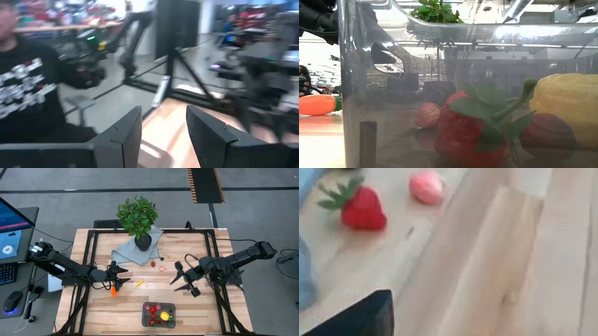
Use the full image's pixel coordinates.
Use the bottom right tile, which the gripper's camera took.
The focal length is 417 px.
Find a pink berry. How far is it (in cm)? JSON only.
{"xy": [425, 186], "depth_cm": 35.7}
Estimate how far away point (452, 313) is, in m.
0.278
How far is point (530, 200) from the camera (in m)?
0.399
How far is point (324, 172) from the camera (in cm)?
36.7
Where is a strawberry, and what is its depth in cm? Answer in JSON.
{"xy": [363, 208], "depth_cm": 30.8}
